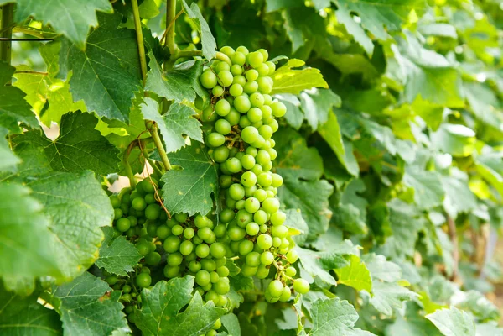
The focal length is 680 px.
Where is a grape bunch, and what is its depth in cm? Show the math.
Pixel: (251, 167)
Edge pixels: (230, 49), (271, 301)
Size in pixels = √((271 − 230)² + (301 − 49)²) = 255 px
Physical size ≈ 21.6 cm
Distance from the camera = focal length × physical size ÷ size in pixels = 680 × 21.6 ÷ 255 = 57.6 cm
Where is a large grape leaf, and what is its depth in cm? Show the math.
Pixel: (104, 69)
Edge pixels: (101, 13), (106, 117)
Size in pixels = √((106 − 101)² + (117 − 13)²) = 104 px
Physical size ≈ 8.3 cm
Distance from the camera = focal length × physical size ÷ size in pixels = 680 × 8.3 ÷ 104 = 54.3 cm
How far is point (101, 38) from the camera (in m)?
0.552
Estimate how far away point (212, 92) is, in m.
0.581
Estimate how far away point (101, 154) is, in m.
0.574
